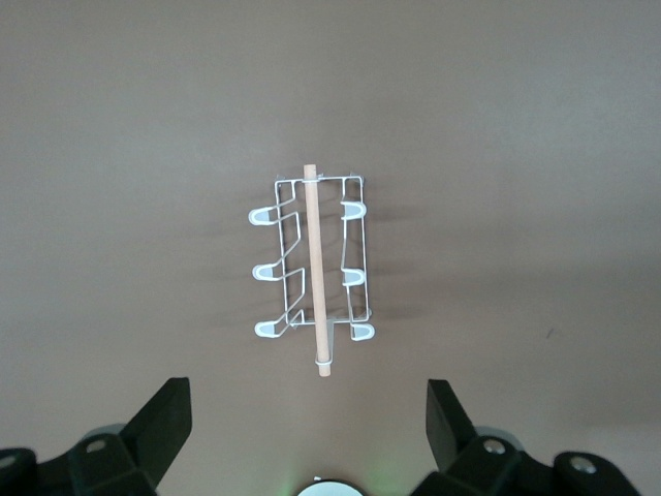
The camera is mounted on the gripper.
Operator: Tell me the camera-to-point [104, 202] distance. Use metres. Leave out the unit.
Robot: 0.627
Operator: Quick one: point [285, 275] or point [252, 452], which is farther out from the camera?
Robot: point [252, 452]
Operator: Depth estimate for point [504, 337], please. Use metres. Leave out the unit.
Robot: 0.650
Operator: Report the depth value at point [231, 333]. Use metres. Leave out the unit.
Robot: 0.660
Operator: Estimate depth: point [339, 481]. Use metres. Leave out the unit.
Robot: 0.703
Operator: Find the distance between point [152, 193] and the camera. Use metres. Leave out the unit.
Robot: 0.623
